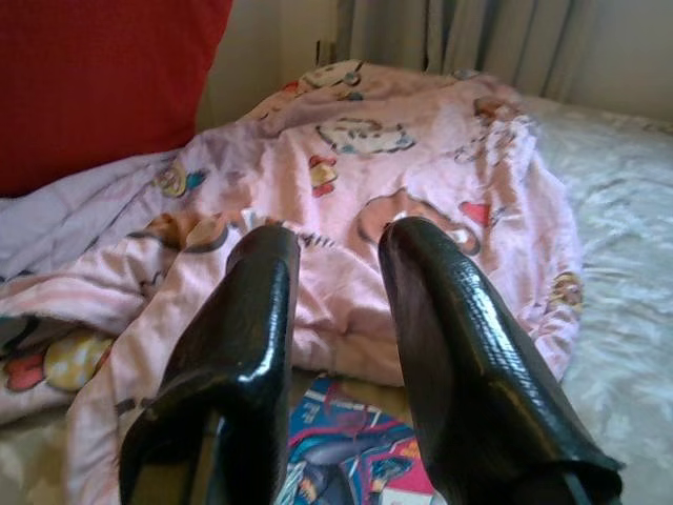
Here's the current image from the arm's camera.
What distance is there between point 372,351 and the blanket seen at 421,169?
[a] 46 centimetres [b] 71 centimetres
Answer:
a
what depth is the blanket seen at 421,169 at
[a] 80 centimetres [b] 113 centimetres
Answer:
a
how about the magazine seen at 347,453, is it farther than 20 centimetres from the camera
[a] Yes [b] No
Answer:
a
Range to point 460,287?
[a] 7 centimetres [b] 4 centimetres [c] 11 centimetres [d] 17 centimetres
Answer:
a
